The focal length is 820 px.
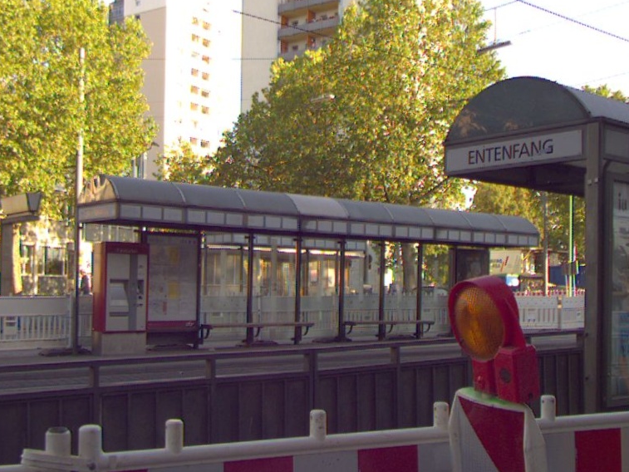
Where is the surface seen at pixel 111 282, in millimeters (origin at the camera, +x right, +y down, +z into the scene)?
(-3654, 801, 14466)

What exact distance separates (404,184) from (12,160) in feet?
79.3

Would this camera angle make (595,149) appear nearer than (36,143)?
Yes

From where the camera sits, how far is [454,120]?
793 centimetres

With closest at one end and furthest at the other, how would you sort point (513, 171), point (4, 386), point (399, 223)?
point (513, 171), point (4, 386), point (399, 223)

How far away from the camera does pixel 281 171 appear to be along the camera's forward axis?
58.5 meters

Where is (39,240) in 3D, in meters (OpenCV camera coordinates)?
(-18.36, 0.29, 53.30)

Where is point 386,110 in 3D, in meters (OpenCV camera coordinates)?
(3.68, -6.27, 43.26)

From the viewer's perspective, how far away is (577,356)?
272 inches

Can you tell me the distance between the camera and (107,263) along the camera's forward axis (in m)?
14.3

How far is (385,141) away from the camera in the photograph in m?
43.7

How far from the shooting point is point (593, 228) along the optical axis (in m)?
6.96

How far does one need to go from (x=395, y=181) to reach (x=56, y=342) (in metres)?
32.6

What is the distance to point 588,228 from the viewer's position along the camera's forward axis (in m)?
6.92

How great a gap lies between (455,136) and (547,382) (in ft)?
8.24

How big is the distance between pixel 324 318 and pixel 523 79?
1200 cm

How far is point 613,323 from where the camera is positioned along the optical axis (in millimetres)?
7032

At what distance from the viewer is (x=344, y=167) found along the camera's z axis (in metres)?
44.8

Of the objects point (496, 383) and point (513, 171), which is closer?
point (496, 383)

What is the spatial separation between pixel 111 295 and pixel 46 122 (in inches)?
820

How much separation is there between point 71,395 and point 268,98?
4637 centimetres

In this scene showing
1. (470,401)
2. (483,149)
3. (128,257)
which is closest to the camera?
(470,401)

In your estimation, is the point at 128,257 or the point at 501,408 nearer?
the point at 501,408
